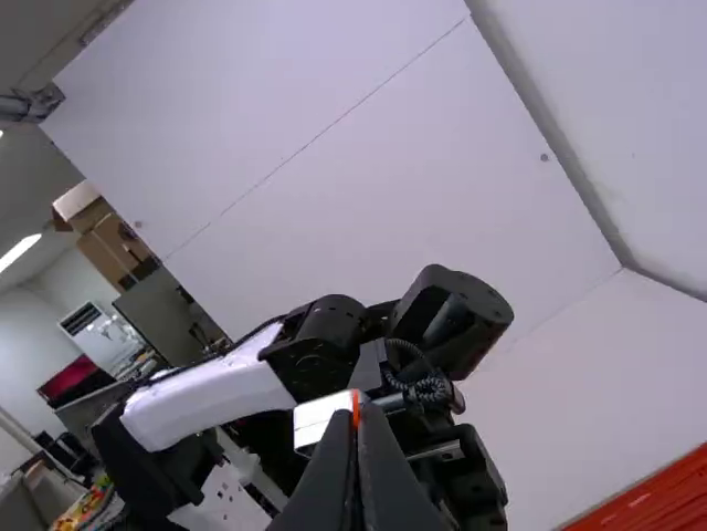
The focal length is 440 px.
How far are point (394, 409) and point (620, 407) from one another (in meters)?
0.601

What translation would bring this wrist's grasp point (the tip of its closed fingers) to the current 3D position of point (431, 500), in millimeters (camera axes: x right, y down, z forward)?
(41, 89, 138)

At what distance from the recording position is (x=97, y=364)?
5.223 metres

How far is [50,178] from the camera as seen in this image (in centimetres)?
361.7

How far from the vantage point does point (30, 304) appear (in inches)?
197.08

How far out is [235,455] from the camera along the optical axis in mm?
1267

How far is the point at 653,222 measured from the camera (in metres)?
0.749

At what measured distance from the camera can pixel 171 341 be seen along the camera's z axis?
67.95 inches

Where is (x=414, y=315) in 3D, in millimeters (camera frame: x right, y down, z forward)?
(41, 31, 296)

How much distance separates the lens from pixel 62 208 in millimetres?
2620

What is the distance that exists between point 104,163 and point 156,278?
1.114 metres

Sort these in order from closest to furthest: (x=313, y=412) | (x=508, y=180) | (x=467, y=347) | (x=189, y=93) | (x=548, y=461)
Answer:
(x=313, y=412) < (x=467, y=347) < (x=548, y=461) < (x=189, y=93) < (x=508, y=180)

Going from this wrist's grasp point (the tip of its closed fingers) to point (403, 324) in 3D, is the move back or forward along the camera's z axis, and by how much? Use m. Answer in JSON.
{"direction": "forward", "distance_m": 0.204}

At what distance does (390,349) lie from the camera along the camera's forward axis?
0.246m

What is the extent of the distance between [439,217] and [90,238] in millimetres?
2566

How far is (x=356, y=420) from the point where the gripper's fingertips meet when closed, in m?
0.011

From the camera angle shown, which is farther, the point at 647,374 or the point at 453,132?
the point at 453,132

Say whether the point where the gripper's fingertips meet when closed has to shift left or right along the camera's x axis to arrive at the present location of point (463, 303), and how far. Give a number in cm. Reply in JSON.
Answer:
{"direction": "right", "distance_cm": 7.0}

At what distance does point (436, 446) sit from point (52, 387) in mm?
5787

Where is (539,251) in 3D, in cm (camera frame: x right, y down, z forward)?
(39.0, -4.0, 91.3)

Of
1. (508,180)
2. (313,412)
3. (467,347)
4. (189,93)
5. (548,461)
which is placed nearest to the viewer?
(313,412)

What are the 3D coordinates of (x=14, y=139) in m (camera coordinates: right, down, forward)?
(-2.318, -0.890, 2.923)

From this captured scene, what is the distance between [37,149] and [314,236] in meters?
3.331

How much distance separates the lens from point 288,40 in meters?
0.787

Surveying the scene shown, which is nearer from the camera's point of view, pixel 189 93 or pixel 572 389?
pixel 572 389

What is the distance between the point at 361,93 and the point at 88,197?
7.983 ft

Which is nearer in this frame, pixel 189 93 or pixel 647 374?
pixel 647 374
